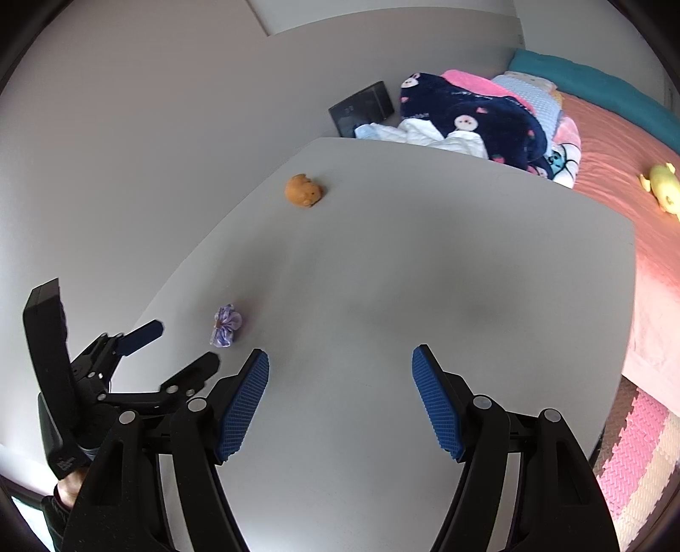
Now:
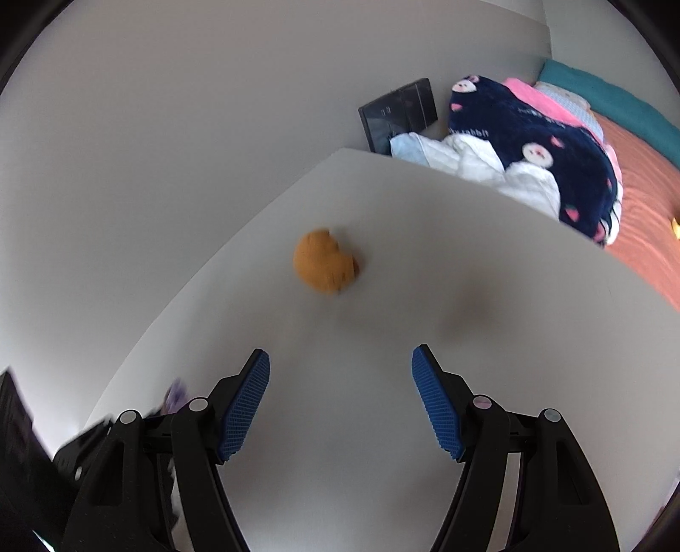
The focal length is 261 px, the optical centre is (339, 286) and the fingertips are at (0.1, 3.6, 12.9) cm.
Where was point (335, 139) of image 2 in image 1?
[312, 132]
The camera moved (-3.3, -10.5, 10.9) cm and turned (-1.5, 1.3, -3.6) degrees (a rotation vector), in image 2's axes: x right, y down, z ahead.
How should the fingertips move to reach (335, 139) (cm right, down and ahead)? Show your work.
In image 1: (312, 132)
Lens distortion: too large to triangulate
Depth by eye ≈ 28.6 cm
Right of the camera ≈ -0.6 cm
Down from the camera ≈ -18.2 cm
Offset = (right, down, depth) - fingertips = (-0.6, -18.2, 28.6) - (0.1, 3.6, 12.9) = (-0.7, -21.8, 15.7) cm
Between the fingers? no
